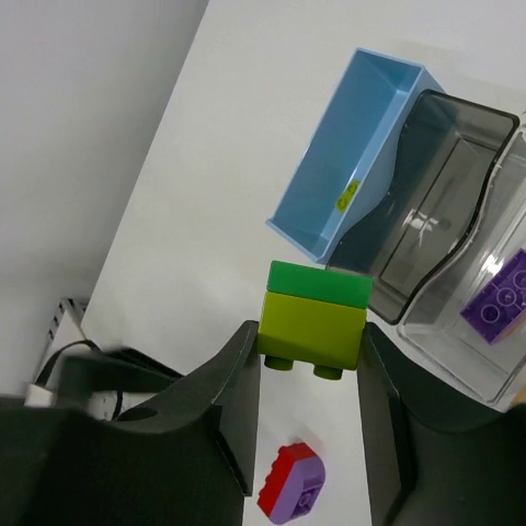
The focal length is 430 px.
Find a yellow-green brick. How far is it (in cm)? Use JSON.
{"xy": [316, 323], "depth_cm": 13.0}
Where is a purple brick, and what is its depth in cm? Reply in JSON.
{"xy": [511, 294], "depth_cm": 29.5}
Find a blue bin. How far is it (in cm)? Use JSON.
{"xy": [343, 153], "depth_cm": 40.3}
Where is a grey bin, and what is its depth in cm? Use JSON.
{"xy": [442, 186], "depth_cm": 36.7}
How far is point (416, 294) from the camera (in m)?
0.299
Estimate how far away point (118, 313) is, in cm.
68.1
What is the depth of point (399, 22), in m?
0.422
